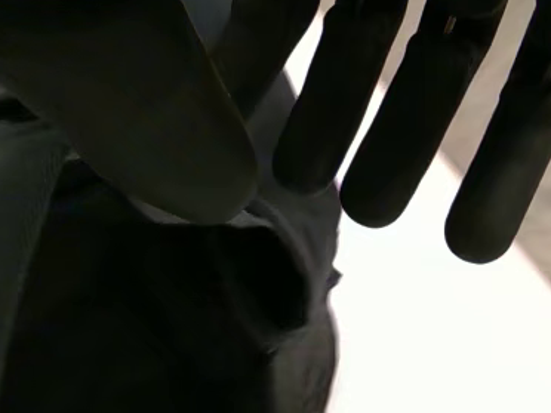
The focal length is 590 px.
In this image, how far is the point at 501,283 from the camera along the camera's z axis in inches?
22.61

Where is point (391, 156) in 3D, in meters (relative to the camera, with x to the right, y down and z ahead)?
(0.028, -0.012, 0.141)

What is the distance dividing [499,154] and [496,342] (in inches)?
16.68

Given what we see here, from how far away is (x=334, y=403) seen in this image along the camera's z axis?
1.172ft

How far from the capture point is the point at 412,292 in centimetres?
48.1

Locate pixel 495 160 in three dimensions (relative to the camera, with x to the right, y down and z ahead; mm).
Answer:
(48, -10, 126)

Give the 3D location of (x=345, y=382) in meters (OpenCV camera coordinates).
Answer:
(0.046, 0.115, 0.374)

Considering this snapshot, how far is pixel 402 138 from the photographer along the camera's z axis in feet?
0.46

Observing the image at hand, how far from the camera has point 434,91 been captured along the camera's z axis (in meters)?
0.14

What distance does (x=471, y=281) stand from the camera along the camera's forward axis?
54.5 cm

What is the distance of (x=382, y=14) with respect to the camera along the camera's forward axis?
0.459 ft

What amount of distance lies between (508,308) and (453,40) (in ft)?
1.55

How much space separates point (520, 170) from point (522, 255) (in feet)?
1.86

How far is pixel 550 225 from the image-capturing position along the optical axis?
0.63 meters

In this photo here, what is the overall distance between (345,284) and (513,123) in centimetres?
32.6

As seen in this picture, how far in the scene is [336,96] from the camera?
14.3 cm
